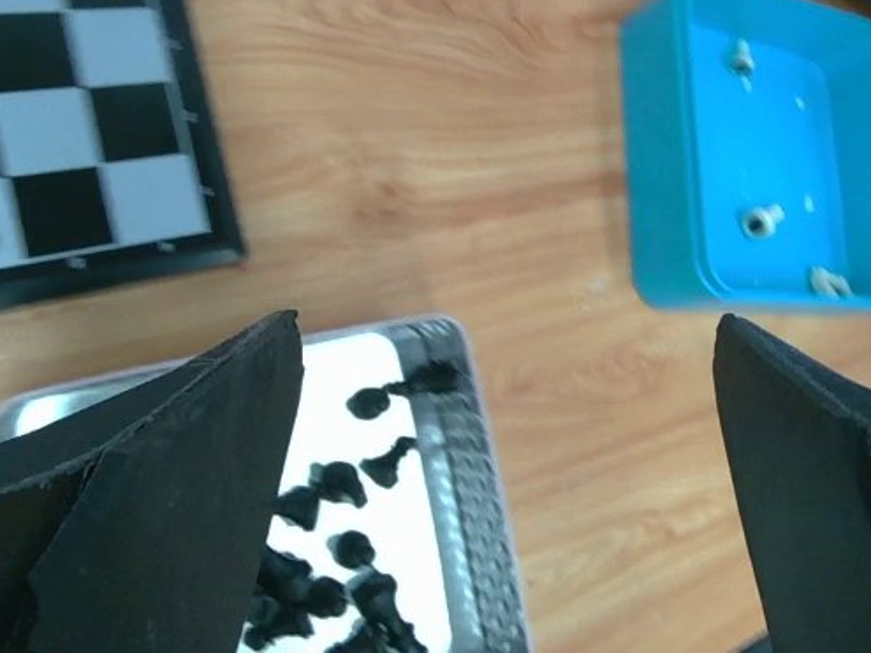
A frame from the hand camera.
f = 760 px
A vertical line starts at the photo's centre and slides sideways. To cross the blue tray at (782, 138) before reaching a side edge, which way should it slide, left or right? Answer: Right
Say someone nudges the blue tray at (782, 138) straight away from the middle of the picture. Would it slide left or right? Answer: Right
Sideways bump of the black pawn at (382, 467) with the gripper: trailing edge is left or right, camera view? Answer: Right
